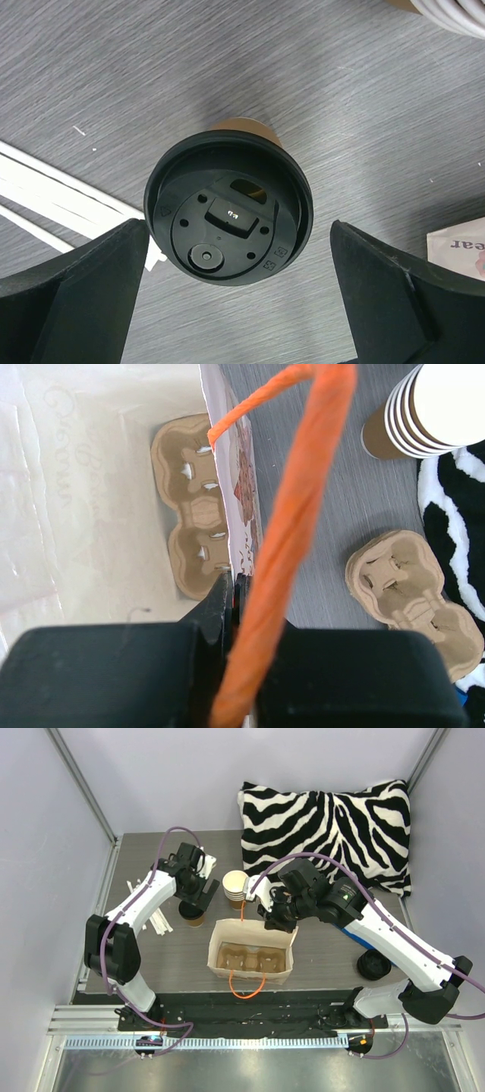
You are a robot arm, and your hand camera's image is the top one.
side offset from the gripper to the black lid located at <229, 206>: left: 0.005 m
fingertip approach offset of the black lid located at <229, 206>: 0.010 m
